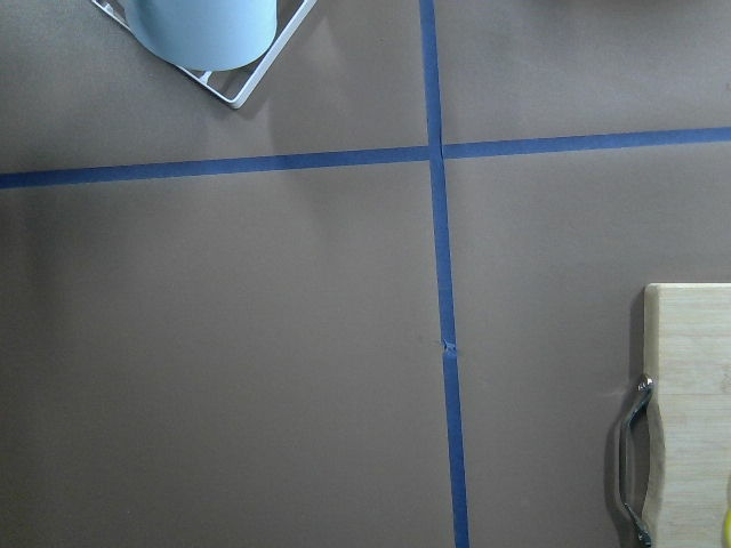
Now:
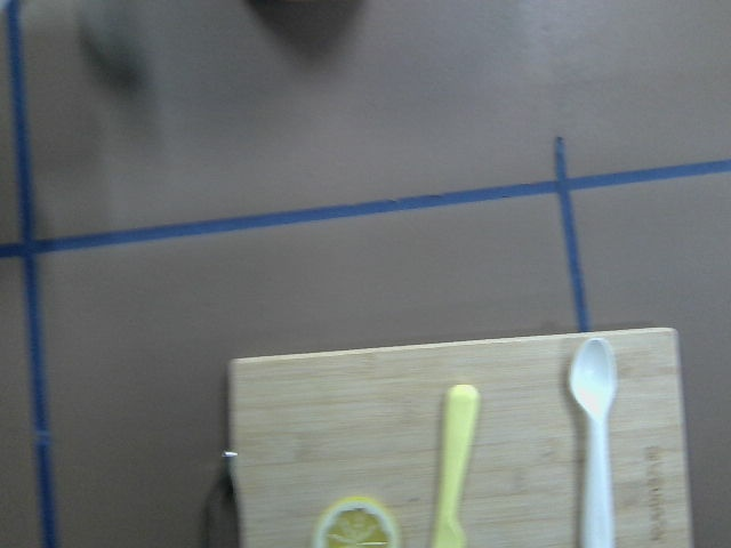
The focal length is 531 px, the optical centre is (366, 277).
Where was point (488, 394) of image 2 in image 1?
out of view
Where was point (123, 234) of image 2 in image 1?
[534, 143]
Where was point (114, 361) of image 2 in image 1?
[522, 277]
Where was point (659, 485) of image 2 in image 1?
out of view
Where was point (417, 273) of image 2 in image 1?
out of view
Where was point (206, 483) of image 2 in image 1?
[612, 409]
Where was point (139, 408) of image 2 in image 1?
[547, 327]
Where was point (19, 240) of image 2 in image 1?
[425, 143]
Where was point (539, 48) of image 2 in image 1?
out of view
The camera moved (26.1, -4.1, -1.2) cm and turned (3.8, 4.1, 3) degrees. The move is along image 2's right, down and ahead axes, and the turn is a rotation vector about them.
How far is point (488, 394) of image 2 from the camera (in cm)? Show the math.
In image 1: out of view, so can't triangulate
Estimated depth ≈ 38.7 cm
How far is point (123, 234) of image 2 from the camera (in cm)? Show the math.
In image 1: (534, 143)
Lens distortion: small
Without the rotation = (534, 143) rotated by (-3.8, -4.1, -3) degrees = (485, 175)
Shift in x = 485 − 123 = 362 px
Pixels from centre = 485 − 366 = 119 px
Depth = (focal length × move right − pixels from centre × move ahead) / shift = (531 × 26.1 − 119 × (-1.2)) / 362 = (13859.1 − (-142.8)) / 362 = 14001.9 / 362 = 38.7 cm
